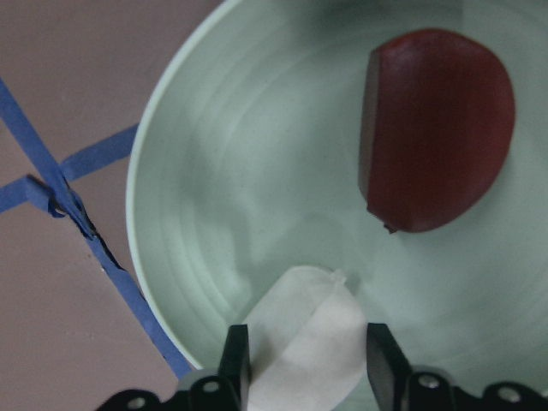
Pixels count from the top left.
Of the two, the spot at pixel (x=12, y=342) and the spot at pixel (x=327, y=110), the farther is the spot at pixel (x=12, y=342).
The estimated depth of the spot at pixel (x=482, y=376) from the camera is 181 mm.
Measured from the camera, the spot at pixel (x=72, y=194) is 170 mm away.
